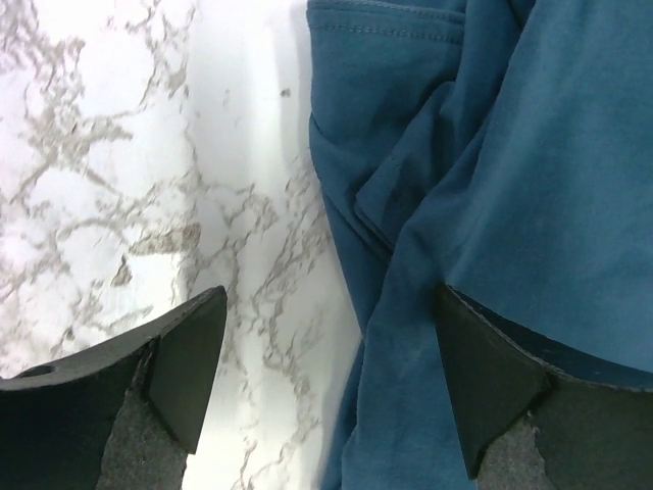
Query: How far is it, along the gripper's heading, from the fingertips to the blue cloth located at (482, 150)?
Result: 3.0 cm.
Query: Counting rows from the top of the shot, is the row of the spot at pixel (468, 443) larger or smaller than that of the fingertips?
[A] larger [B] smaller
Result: [A] larger
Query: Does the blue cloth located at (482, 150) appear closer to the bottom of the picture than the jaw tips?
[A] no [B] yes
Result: [A] no
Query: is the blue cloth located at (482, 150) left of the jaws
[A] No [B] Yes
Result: [A] No
